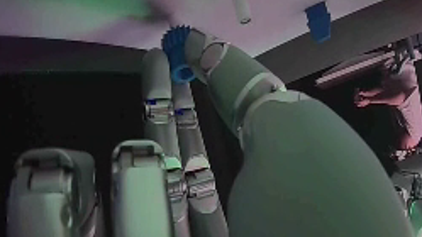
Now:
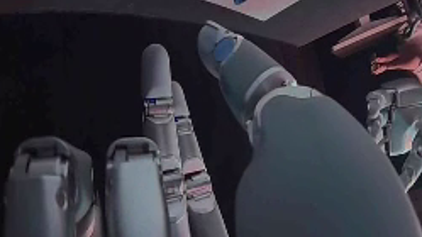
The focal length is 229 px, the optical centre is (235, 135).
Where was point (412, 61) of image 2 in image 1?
[397, 97]
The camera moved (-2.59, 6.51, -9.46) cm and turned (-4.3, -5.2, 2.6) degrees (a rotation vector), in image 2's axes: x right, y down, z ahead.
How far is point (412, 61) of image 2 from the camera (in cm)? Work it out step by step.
Match in image 1: (397, 97)
Lens distortion: too large to triangulate
Depth by eye ≈ 152.0 cm
